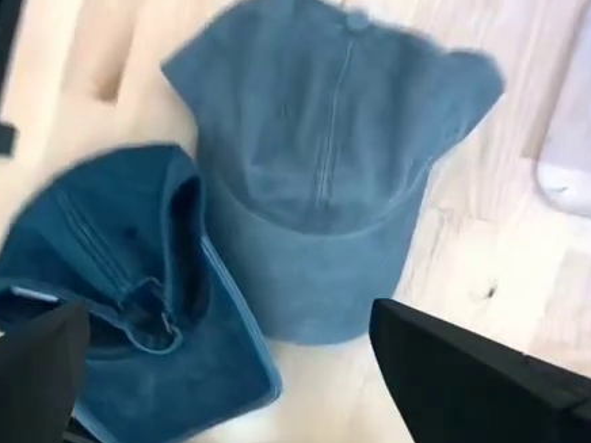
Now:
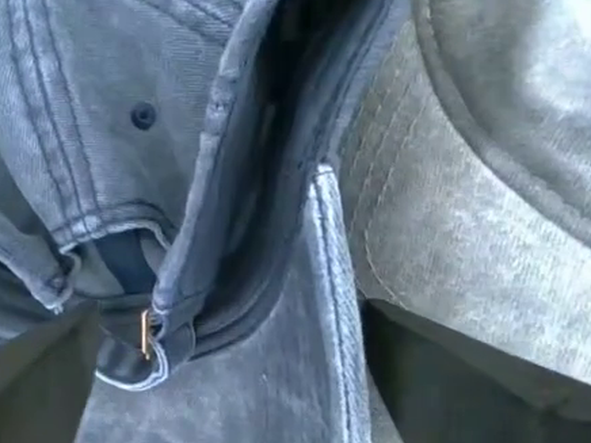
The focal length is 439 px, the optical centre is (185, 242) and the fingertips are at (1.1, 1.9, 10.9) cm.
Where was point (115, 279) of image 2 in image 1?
[144, 311]
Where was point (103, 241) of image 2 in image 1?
[134, 292]
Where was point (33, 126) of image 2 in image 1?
[90, 256]
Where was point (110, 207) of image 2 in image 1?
[133, 277]
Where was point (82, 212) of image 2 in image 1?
[122, 283]
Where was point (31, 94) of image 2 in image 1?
[83, 241]
